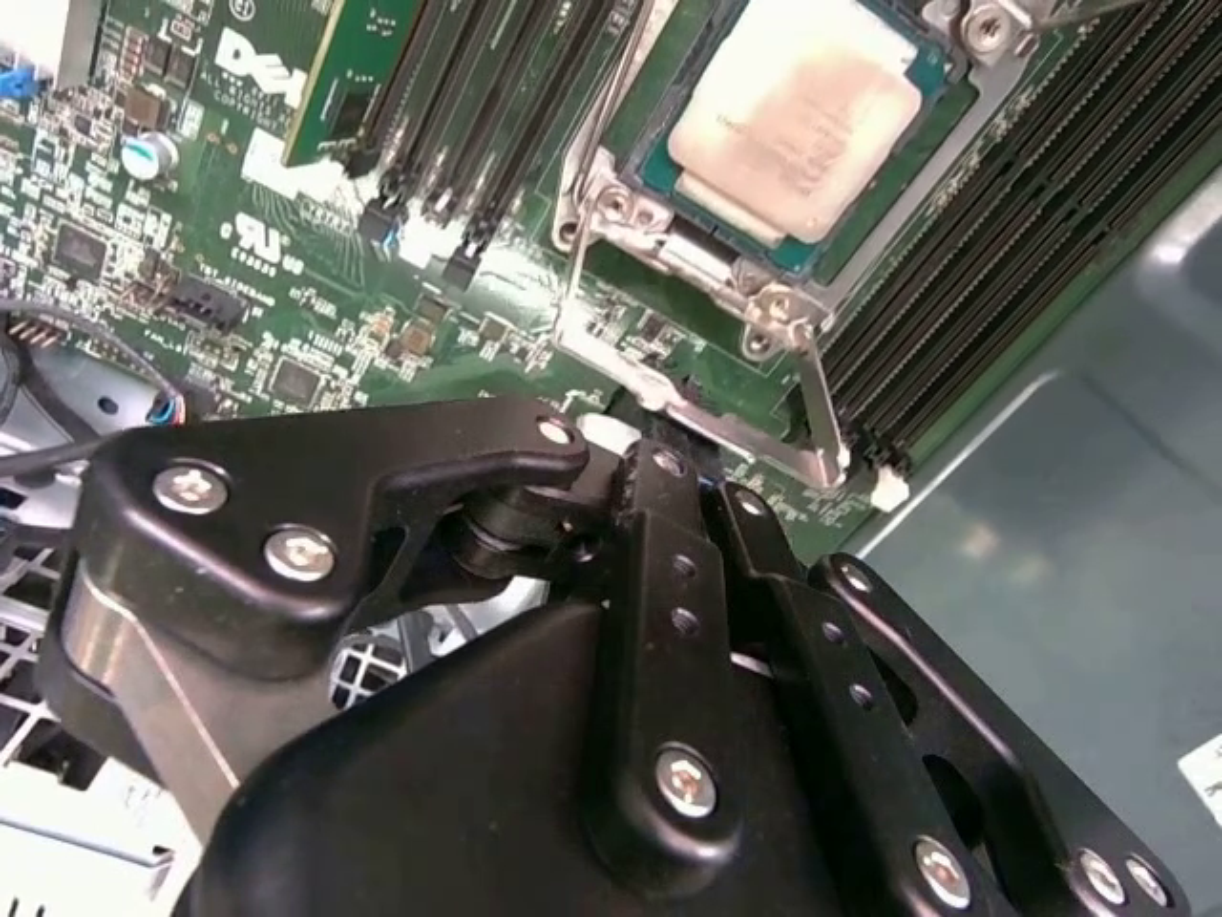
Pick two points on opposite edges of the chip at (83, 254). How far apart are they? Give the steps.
Actual size ~ 1.2 cm
Edges: (53, 244), (104, 261)
Apparent size = sqrt((104 - 53)**2 + (261 - 244)**2) = 54 px
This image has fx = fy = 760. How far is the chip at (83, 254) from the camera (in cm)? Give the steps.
Depth = focal length * actual size / apparent size = 760 * 1.2 / 54 = 16.9 cm
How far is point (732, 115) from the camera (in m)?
0.159
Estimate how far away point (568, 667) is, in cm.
7.7
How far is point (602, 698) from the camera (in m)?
0.072
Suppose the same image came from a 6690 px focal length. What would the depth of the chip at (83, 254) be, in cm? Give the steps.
Depth = focal length * actual size / apparent size = 6690 * 1.2 / 54 = 148.7 cm
